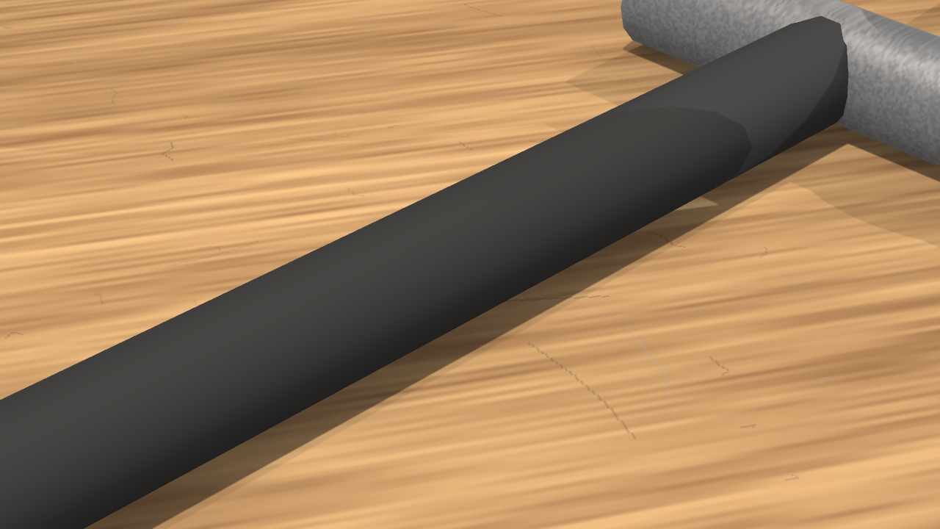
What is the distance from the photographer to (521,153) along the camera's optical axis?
0.385 meters

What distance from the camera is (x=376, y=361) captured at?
1.144 ft

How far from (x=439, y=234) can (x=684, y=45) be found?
5.06 inches

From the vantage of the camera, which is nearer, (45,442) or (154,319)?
(45,442)

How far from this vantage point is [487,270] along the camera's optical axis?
0.362 meters

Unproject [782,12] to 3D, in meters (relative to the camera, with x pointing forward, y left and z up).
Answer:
(0.444, -0.072, 0.058)

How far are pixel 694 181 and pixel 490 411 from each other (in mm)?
78

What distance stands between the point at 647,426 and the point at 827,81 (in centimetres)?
11.4

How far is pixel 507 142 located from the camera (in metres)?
0.440

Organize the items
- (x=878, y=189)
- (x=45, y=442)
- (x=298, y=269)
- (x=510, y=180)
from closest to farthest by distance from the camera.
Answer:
(x=45, y=442) < (x=298, y=269) < (x=510, y=180) < (x=878, y=189)

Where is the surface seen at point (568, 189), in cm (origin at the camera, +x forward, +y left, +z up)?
(37.6, -1.9, 1.5)

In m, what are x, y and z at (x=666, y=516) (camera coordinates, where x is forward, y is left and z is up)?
(0.327, -0.033, -0.043)

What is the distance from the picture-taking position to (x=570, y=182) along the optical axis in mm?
377

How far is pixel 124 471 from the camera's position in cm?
31.2

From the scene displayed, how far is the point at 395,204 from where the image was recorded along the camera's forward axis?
415 mm

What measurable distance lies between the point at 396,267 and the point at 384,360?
0.056 ft

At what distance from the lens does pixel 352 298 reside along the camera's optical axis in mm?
342

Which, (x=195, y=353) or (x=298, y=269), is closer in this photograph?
(x=195, y=353)

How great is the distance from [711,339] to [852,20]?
102 millimetres

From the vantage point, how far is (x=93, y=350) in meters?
0.367

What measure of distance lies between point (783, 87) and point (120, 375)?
0.560 ft

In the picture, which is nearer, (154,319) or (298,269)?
(298,269)

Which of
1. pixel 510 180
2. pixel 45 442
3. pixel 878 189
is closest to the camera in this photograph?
pixel 45 442
